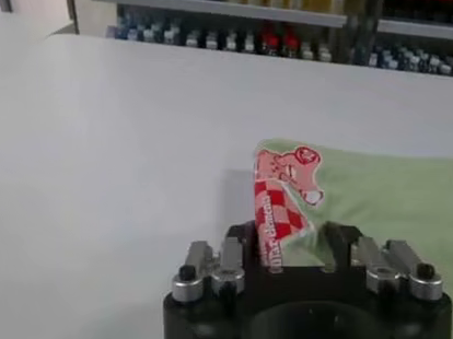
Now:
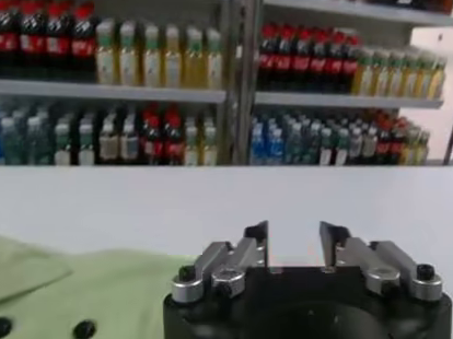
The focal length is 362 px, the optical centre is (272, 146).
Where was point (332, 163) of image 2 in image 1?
hidden
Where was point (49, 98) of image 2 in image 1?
[178, 16]
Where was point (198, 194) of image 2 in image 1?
[363, 86]
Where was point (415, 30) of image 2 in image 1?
out of view
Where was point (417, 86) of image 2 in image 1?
out of view
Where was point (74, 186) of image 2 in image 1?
[254, 68]
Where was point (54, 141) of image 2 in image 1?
hidden
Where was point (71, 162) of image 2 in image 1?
hidden
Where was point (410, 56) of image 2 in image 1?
out of view
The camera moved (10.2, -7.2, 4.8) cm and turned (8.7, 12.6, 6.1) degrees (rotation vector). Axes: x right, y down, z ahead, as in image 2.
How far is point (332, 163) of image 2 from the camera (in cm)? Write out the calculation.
Match in image 1: hidden, so can't triangulate
Depth ≈ 156.1 cm
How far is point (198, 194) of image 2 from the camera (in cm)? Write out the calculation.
Match in image 1: (363, 86)
Lens distortion: small
With the camera's turn undone = (363, 86) rotated by (-8.7, -12.6, -6.1) degrees = (277, 138)
Parallax in x = 277 - 198 = 79 px
Pixels from centre = 277 - 272 = 5 px
Depth = (focal length × move right - pixels from centre × move ahead) / parallax = (362 × 10.2 - 5 × 4.8) / 79 = (3692.4 - 24) / 79 = 3668.4 / 79 = 46.4 cm
